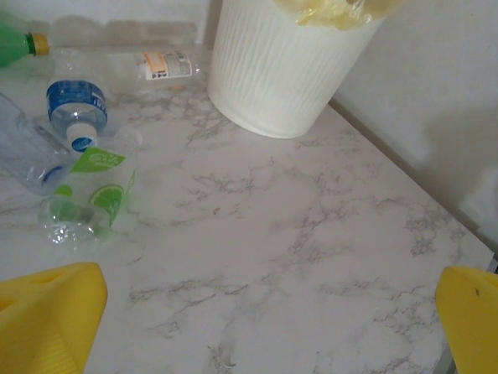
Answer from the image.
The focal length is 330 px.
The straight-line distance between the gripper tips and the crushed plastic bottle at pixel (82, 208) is 27 centimetres.
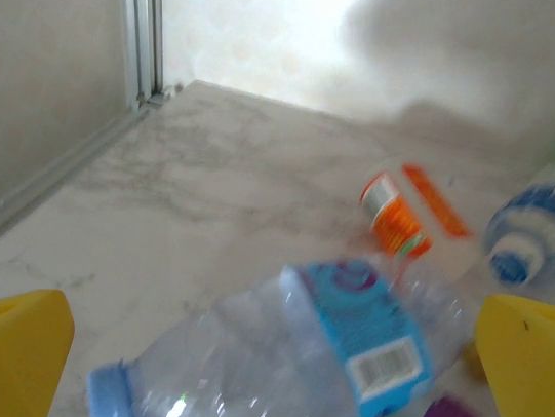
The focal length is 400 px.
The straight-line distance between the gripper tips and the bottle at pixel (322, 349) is 12 centimetres.
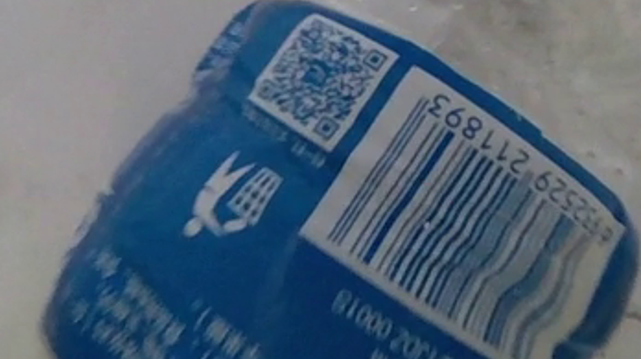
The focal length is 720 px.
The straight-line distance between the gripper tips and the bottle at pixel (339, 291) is 3 centimetres.
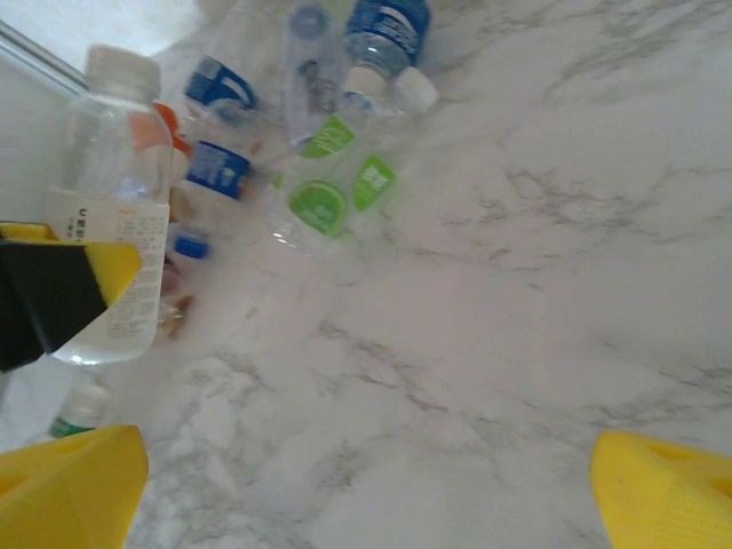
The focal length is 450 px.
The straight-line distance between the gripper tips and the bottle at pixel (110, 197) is 24 centimetres.
